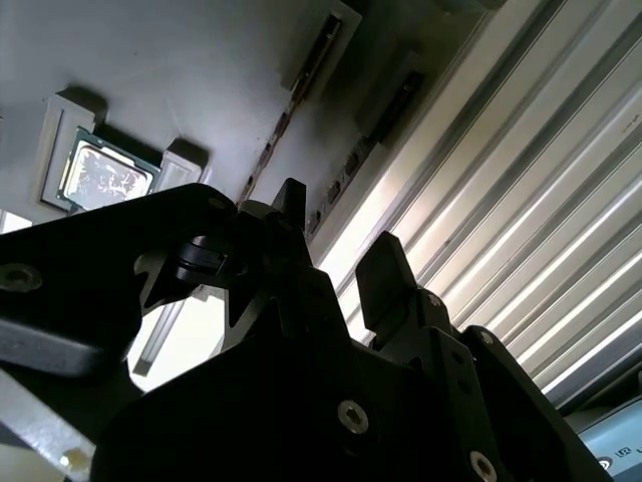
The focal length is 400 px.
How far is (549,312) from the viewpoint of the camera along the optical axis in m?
0.247

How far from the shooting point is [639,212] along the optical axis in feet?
0.702

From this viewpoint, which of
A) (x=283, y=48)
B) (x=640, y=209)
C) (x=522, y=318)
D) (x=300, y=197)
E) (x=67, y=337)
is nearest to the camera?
(x=67, y=337)

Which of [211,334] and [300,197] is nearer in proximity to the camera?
[300,197]

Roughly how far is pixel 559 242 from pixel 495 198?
5.1cm

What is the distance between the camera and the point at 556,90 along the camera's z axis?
18.1 centimetres

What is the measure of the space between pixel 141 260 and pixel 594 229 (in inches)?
9.21

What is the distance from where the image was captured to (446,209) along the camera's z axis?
210 millimetres

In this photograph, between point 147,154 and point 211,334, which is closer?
point 147,154

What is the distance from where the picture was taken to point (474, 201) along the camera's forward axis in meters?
0.208

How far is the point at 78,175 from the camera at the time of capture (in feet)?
0.571

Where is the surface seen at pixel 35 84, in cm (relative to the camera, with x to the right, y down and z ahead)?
(-11.9, -6.5, 16.5)

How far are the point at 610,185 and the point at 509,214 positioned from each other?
2.08 inches

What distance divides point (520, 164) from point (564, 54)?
0.167ft

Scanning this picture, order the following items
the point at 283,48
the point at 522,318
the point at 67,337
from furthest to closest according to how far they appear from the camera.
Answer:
the point at 522,318 > the point at 283,48 > the point at 67,337

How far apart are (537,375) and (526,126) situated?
182mm

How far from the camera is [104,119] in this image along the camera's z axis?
173 mm

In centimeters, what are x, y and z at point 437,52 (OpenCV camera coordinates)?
(5.0, -8.0, 16.7)

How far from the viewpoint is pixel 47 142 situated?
0.551 ft

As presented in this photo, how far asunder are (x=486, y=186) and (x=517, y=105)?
0.134 feet

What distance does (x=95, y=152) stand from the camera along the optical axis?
6.65 inches

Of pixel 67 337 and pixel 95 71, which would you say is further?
pixel 95 71

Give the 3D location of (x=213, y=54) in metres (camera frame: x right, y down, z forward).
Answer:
(-0.044, -0.076, 0.162)
